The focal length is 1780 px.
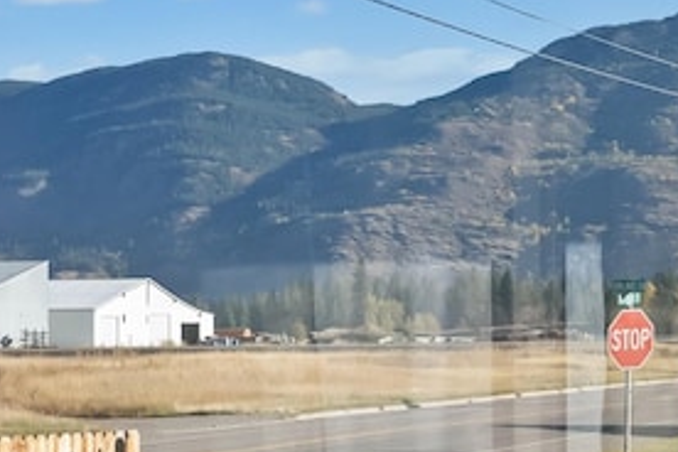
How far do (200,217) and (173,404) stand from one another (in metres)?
7.38

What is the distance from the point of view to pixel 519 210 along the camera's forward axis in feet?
86.9

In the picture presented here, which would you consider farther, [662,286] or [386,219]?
[386,219]

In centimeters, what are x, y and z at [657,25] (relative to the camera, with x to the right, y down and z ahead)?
(396, -249, 2245)

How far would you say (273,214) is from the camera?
93.5 ft

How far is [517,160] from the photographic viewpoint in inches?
1085

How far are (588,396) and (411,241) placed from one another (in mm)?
3902

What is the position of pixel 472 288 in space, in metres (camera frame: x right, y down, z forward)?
(1.94, 0.91, 25.82)

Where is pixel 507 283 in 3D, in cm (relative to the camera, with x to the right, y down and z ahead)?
(240, 83, 2548)

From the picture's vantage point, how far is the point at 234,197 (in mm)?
31555

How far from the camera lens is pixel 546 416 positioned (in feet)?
79.9

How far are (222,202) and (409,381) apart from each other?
6.27m

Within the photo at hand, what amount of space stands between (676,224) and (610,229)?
108 cm

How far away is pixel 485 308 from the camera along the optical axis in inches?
1018

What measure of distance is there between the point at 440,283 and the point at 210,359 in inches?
145

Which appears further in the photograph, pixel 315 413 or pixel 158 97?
pixel 158 97

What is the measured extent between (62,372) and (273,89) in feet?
67.0

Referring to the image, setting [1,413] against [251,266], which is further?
[251,266]

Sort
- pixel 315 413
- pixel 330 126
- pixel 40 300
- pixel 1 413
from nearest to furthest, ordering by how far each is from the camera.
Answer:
1. pixel 1 413
2. pixel 40 300
3. pixel 315 413
4. pixel 330 126

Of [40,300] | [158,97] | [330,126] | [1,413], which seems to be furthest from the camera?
[158,97]

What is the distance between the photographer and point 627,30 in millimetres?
22574

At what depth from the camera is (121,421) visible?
899 inches

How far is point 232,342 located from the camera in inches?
970
